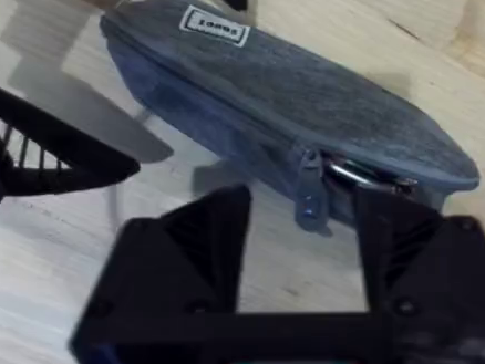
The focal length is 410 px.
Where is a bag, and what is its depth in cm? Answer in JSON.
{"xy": [317, 132], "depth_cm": 20.3}
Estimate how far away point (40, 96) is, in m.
0.262
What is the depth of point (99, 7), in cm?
26.0
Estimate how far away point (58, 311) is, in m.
0.283
